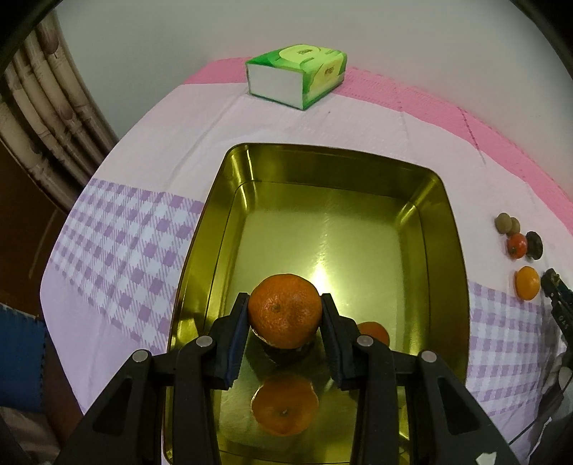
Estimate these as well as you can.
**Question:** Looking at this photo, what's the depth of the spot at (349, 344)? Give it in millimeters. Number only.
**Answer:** 77

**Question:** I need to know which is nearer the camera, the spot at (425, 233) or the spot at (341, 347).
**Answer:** spot at (341, 347)

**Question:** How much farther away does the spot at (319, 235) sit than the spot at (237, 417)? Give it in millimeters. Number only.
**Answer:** 56

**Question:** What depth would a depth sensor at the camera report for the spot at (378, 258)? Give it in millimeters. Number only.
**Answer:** 166

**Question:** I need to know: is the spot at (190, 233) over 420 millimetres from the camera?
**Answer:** no

